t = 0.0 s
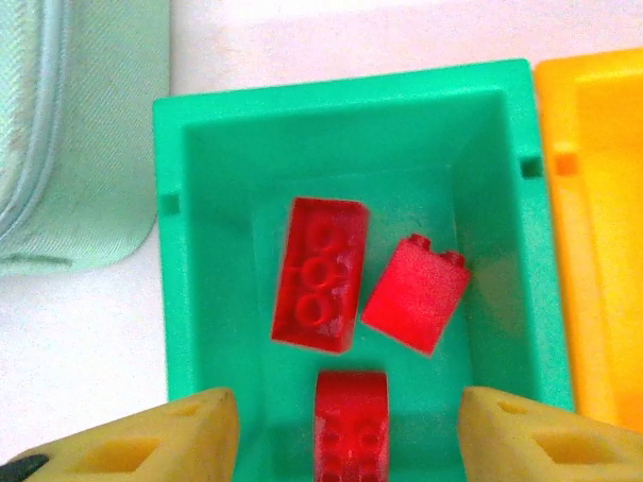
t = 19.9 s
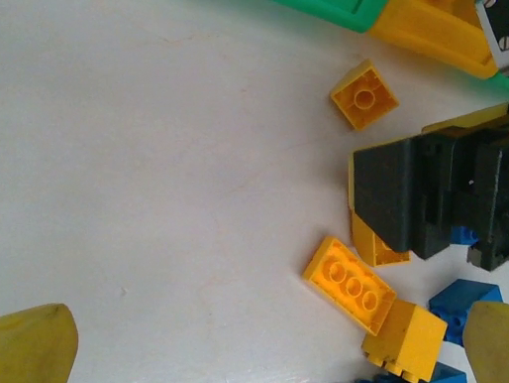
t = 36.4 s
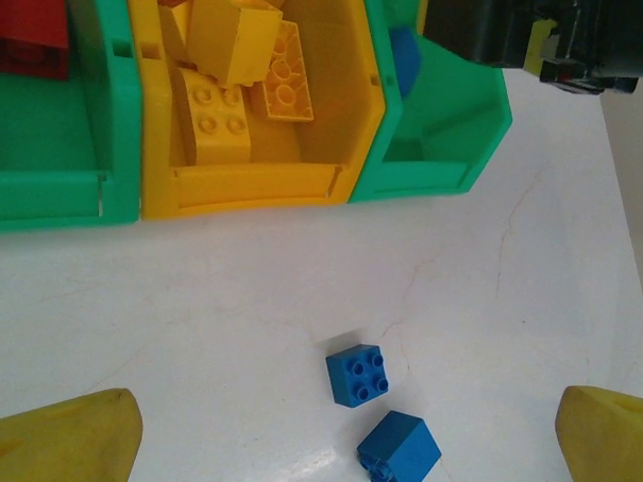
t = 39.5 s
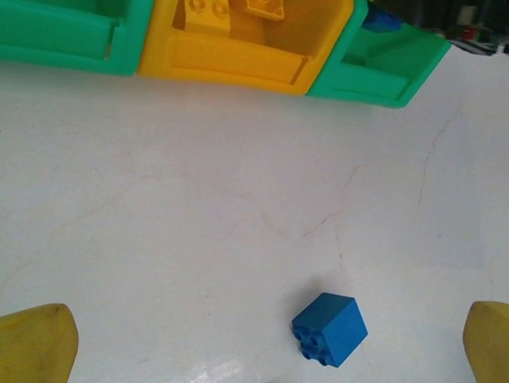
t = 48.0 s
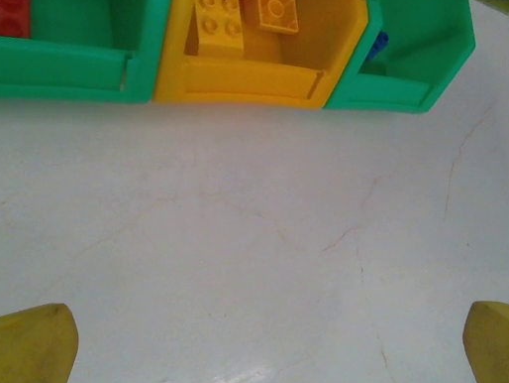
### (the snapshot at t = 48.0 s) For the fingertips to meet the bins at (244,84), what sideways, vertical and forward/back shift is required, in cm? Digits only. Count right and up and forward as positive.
(-1, 2, 16)

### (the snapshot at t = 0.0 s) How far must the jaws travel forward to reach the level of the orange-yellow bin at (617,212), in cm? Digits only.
12

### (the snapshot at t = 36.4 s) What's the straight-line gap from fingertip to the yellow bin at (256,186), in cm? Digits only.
15

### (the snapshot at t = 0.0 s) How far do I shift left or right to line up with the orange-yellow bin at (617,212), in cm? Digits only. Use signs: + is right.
13

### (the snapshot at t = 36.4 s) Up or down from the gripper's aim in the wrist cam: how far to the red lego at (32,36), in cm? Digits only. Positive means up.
8

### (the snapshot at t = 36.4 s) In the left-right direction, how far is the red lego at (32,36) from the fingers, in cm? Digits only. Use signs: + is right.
-13

